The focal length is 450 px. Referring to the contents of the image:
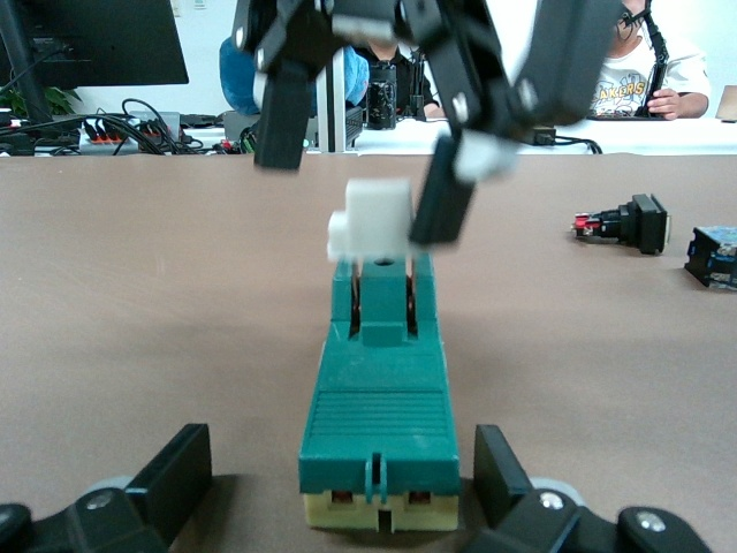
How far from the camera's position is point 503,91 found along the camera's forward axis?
5.39 inches

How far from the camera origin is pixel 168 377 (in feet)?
0.639

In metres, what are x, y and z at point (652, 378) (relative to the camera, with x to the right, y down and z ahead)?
(0.123, 0.042, 0.194)

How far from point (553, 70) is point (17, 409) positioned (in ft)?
0.735

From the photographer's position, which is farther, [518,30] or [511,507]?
[518,30]

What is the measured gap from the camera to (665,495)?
5.51 inches

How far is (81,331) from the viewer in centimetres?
22.9

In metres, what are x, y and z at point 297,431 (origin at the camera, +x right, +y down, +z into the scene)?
(-0.028, 0.056, 0.165)

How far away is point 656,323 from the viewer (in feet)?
0.777

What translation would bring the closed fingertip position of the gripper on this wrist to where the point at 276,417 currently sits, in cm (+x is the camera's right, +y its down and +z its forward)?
(-2.6, -1.0, 0.8)

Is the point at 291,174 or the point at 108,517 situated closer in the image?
the point at 108,517

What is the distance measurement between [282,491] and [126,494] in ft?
0.158

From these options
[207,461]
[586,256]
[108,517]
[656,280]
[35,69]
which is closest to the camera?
[108,517]

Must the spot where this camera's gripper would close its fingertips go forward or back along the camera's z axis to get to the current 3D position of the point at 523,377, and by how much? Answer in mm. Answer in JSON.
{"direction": "forward", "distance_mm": 31}

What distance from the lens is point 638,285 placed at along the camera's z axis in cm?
27.9

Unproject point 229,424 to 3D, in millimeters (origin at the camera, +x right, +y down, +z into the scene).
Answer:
(-54, 54, 168)

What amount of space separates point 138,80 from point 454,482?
41.42 inches

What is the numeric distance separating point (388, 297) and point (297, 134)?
104 millimetres

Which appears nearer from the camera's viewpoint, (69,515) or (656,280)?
(69,515)

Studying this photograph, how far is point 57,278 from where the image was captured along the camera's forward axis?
28.7cm

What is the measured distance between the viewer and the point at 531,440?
0.529 feet

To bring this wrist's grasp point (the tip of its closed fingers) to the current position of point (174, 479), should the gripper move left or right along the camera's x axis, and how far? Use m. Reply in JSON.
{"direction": "left", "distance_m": 0.045}

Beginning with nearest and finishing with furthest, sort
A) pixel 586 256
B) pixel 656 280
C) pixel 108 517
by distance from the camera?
pixel 108 517 < pixel 656 280 < pixel 586 256

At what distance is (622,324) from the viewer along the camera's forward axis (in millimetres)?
235

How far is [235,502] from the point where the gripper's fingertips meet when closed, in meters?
0.042

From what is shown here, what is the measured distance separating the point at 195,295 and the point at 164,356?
0.208ft

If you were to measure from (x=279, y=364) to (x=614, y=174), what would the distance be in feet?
1.781
